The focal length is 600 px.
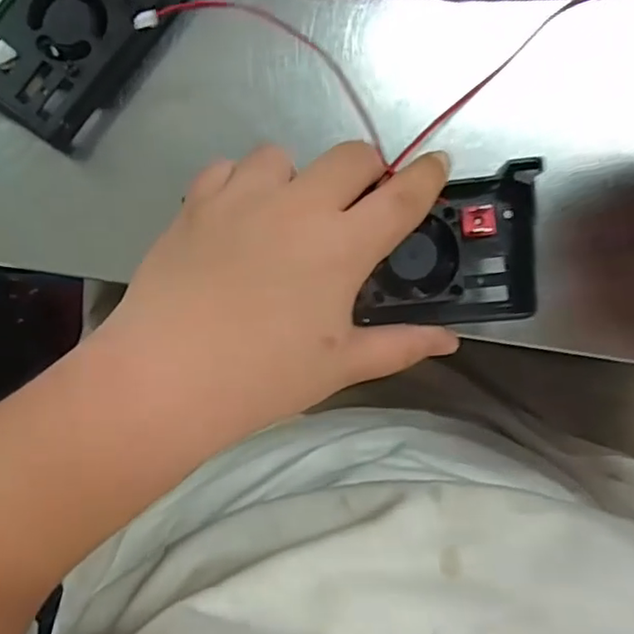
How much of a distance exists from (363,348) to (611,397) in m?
0.293

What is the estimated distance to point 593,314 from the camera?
0.449m

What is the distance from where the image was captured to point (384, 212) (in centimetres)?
23.1

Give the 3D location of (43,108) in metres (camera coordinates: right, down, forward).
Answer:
(-0.127, -0.097, 0.260)

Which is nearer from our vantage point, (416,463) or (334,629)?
(334,629)

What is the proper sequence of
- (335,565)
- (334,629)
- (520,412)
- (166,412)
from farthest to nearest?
(520,412) > (335,565) > (334,629) > (166,412)

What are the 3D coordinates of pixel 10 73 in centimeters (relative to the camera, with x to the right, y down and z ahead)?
(-14.3, -11.4, 26.0)

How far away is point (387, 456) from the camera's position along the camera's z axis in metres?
0.341

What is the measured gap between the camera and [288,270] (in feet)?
0.700

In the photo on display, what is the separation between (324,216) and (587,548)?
0.650 feet

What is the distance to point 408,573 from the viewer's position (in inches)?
11.03

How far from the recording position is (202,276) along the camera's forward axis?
212 mm

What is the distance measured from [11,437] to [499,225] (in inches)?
8.70

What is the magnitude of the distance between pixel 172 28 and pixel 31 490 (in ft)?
0.727

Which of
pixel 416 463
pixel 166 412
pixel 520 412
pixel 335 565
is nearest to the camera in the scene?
pixel 166 412

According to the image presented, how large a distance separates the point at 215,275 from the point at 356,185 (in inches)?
2.75

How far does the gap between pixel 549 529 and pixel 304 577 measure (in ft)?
0.389

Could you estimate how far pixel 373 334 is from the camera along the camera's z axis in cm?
24.5

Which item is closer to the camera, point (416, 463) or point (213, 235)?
point (213, 235)

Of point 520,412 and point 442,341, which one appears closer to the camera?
point 442,341

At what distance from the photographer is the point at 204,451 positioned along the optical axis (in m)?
0.219

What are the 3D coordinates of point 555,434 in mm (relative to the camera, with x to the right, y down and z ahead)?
(160, 80, 433)

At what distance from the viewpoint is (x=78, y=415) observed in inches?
8.53
